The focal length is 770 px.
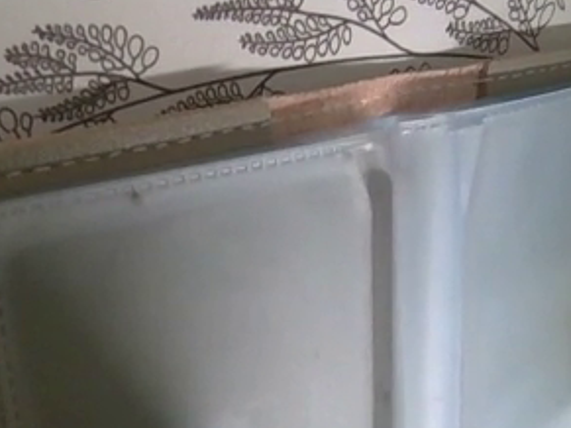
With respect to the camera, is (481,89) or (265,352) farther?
(481,89)

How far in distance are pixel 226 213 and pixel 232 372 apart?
0.021 metres

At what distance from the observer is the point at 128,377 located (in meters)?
0.089

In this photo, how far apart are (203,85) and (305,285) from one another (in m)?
0.029

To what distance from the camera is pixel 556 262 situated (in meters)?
0.139

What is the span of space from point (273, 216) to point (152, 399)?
27 mm

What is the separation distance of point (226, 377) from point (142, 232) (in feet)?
0.076

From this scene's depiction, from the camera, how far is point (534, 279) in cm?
13.6

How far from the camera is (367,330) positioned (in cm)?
11.1

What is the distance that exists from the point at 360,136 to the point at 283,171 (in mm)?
13

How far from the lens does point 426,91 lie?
0.121 metres

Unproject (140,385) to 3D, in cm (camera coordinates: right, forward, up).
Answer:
(-1.8, 9.0, -2.1)

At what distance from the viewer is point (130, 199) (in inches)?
3.39

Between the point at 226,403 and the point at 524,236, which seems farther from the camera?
the point at 524,236

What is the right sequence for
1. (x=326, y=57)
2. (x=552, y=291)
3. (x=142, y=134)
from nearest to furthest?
1. (x=142, y=134)
2. (x=326, y=57)
3. (x=552, y=291)

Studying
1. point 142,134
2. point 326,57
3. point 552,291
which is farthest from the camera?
point 552,291

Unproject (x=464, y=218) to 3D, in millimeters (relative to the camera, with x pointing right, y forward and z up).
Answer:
(26, 121, -1)

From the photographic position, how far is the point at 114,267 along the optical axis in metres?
0.086

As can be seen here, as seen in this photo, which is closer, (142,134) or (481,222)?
(142,134)

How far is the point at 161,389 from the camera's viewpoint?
92 millimetres

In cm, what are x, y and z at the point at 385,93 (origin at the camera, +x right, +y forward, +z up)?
(1.4, 11.6, 1.7)

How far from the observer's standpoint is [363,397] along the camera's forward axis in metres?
0.113

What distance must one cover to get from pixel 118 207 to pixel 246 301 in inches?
0.85
